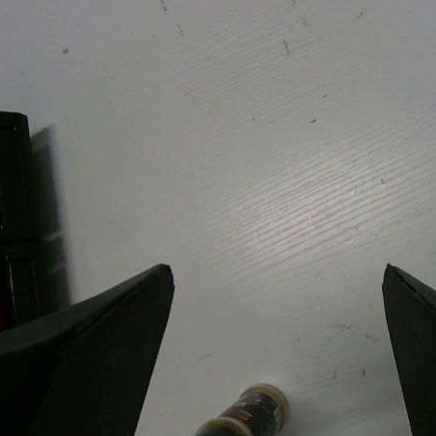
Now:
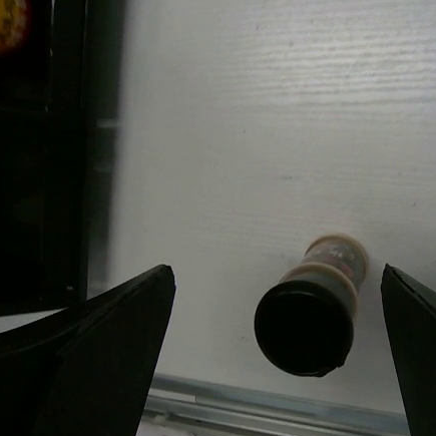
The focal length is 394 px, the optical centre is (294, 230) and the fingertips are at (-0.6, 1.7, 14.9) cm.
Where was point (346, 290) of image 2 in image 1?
out of view
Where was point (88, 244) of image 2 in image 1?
out of view
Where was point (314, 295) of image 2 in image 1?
out of view
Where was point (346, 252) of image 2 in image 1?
[253, 399]
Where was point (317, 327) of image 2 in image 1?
out of view
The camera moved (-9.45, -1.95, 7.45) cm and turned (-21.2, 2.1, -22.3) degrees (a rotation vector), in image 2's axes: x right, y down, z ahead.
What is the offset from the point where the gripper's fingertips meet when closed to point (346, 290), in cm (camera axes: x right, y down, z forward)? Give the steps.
In image 1: out of view, so can't triangulate
Estimated depth ≈ 16.5 cm
Right of the camera = (x − centre x) × depth ÷ focal length = (346 − 294) × 16.5 ÷ 394 = 2.2 cm
Down from the camera = (y − centre y) × depth ÷ focal length = (290 − 230) × 16.5 ÷ 394 = 2.5 cm
Offset = (right, down, depth) − fingertips = (2.2, 2.5, 16.5) − (-0.6, 1.7, 14.9) = (2.8, 0.8, 1.6) cm
Would the fingertips close on that exact spot? maybe
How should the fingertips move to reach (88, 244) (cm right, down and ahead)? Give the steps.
In image 1: out of view, so can't triangulate
Estimated depth ≈ 27.3 cm
Right of the camera = (x − centre x) × depth ÷ focal length = (88 − 294) × 27.3 ÷ 394 = -14.3 cm
Down from the camera = (y − centre y) × depth ÷ focal length = (244 − 230) × 27.3 ÷ 394 = 1.0 cm
Offset = (right, down, depth) − fingertips = (-14.3, 1.0, 27.3) − (-0.6, 1.7, 14.9) = (-13.7, -0.7, 12.4) cm
Would the fingertips close on that exact spot? no
